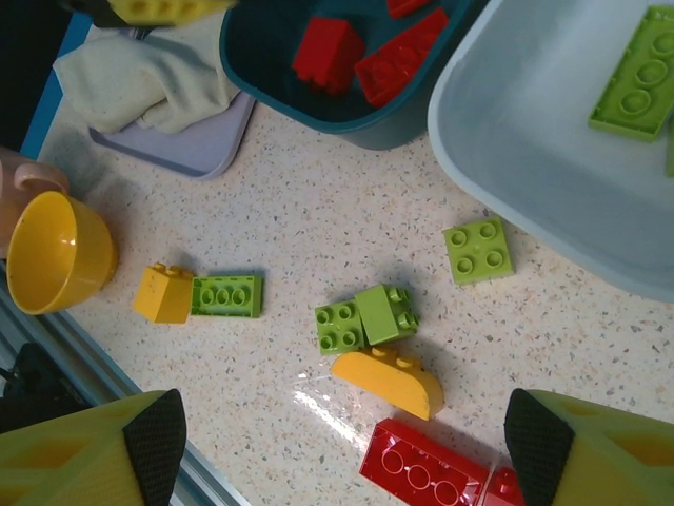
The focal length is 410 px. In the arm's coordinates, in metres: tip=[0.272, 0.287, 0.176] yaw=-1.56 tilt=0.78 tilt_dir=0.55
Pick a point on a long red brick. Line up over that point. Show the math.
Long red brick: at (421, 464)
Where the gripper would land: (474, 364)
Gap right in the image ≈ -0.028 m
Gap up in the image ≈ -0.052 m
Image right, in the arm's axes = (cos(yaw), sin(yaw)) = (cos(-1.56), sin(-1.56)) = (0.011, -1.000)
Image up, in the arm's axes = (-sin(yaw), cos(yaw)) = (1.000, 0.011)
Move = gap right × image right + gap up × image up = -0.028 × (0.011, -1.000) + (-0.052) × (1.000, 0.011) = (-0.052, 0.027) m
Target = tip + move = (0.272, 0.287) + (-0.052, 0.027) = (0.220, 0.314) m
Distance to move = √((-0.052)² + 0.027²) = 0.059 m
Lined up before moving (within 0.02 m)? 0.059 ≥ 0.02, so no
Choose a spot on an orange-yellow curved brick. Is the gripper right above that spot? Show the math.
Orange-yellow curved brick: at (389, 383)
Where the gripper would land: (474, 364)
Gap right in the image ≈ -0.041 m
Gap up in the image ≈ -0.009 m
Image right, in the arm's axes = (cos(yaw), sin(yaw)) = (cos(-1.56), sin(-1.56)) = (0.011, -1.000)
Image up, in the arm's axes = (-sin(yaw), cos(yaw)) = (1.000, 0.011)
Move = gap right × image right + gap up × image up = -0.041 × (0.011, -1.000) + (-0.009) × (1.000, 0.011) = (-0.009, 0.041) m
Target = tip + move = (0.272, 0.287) + (-0.009, 0.041) = (0.263, 0.328) m
Distance to move = √((-0.009)² + 0.041²) = 0.042 m
Lined up (within 0.02 m)? 0.042 ≥ 0.02, so no
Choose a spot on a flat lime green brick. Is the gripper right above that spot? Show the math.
Flat lime green brick: at (637, 89)
Where the gripper would land: (474, 364)
Gap right in the image ≈ 0.094 m
Gap up in the image ≈ 0.139 m
Image right, in the arm's axes = (cos(yaw), sin(yaw)) = (cos(-1.56), sin(-1.56)) = (0.011, -1.000)
Image up, in the arm's axes = (-sin(yaw), cos(yaw)) = (1.000, 0.011)
Move = gap right × image right + gap up × image up = 0.094 × (0.011, -1.000) + 0.139 × (1.000, 0.011) = (0.140, -0.092) m
Target = tip + move = (0.272, 0.287) + (0.140, -0.092) = (0.412, 0.195) m
Distance to move = √(0.140² + (-0.092)²) = 0.168 m
Lined up (within 0.02 m)? 0.168 ≥ 0.02, so no
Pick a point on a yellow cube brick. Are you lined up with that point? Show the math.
Yellow cube brick: at (163, 294)
Where the gripper would land: (474, 364)
Gap right in the image ≈ -0.226 m
Gap up in the image ≈ 0.050 m
Image right, in the arm's axes = (cos(yaw), sin(yaw)) = (cos(-1.56), sin(-1.56)) = (0.011, -1.000)
Image up, in the arm's axes = (-sin(yaw), cos(yaw)) = (1.000, 0.011)
Move = gap right × image right + gap up × image up = -0.226 × (0.011, -1.000) + 0.050 × (1.000, 0.011) = (0.048, 0.227) m
Target = tip + move = (0.272, 0.287) + (0.048, 0.227) = (0.320, 0.514) m
Distance to move = √(0.048² + 0.227²) = 0.232 m
Lined up (within 0.02 m)? 0.232 ≥ 0.02, so no
